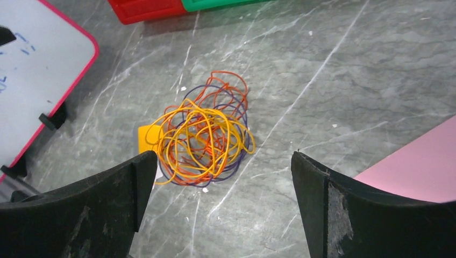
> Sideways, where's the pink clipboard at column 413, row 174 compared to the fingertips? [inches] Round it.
7 in to the right to line up with the pink clipboard at column 413, row 174.
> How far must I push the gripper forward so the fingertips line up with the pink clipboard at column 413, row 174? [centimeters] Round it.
2 cm more.
